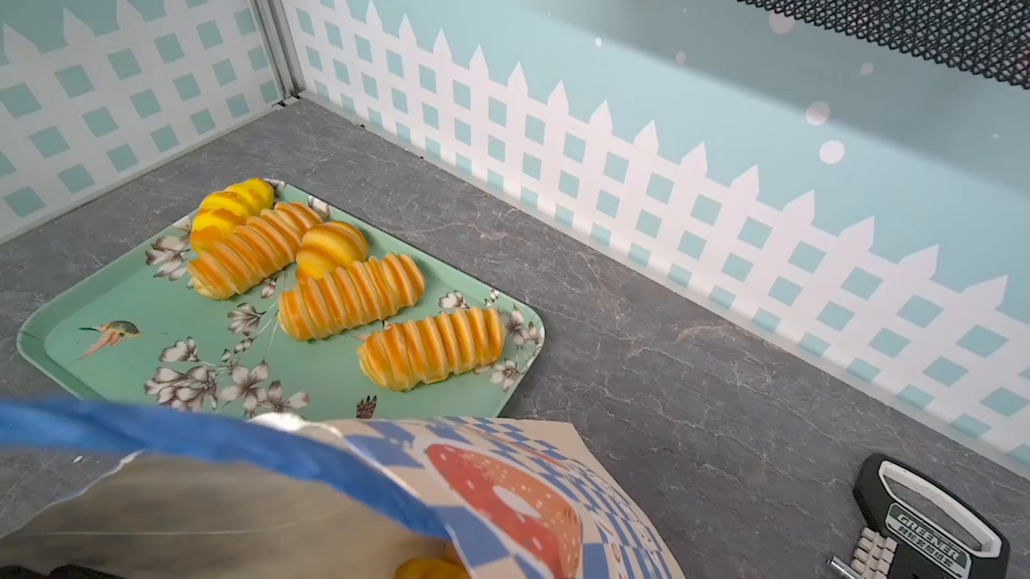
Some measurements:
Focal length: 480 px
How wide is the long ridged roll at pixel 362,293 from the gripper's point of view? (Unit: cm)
around 6.0 centimetres

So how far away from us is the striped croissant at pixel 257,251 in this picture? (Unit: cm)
around 52.5 centimetres

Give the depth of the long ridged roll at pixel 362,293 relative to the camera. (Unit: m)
around 0.502 metres

